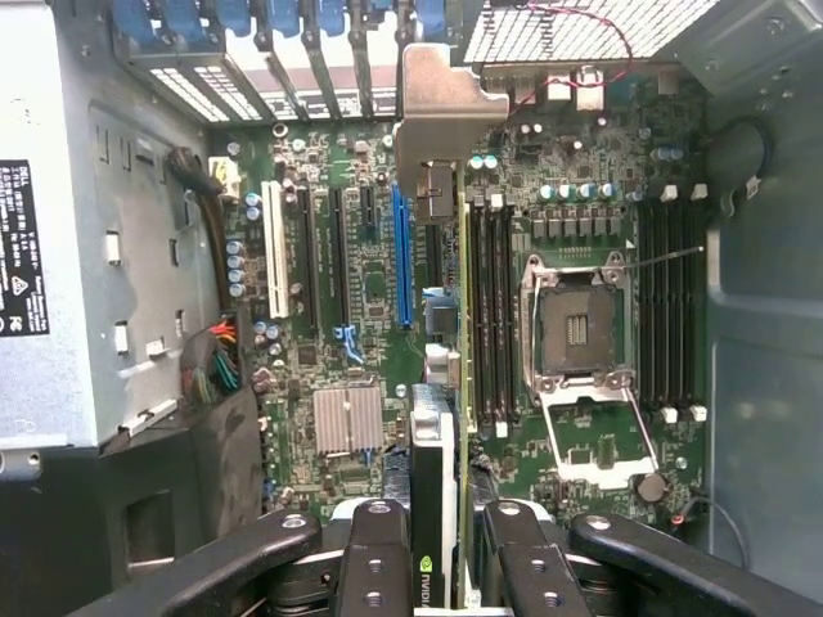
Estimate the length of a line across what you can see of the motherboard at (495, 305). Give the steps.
Actual size ~ 30.5 cm
Opposite edges: (251, 311), (703, 301)
Size in pixels = sqrt((703 - 251)**2 + (311 - 301)**2) = 452 px
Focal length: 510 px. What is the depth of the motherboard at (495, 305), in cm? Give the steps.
Depth = focal length * actual size / size in pixels = 510 * 30.5 / 452 = 34.4 cm
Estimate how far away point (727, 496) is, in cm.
33.4
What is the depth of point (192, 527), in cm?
22.4
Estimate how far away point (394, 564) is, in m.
0.084
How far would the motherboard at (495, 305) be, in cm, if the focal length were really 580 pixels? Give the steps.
Depth = focal length * actual size / size in pixels = 580 * 30.5 / 452 = 39.1 cm
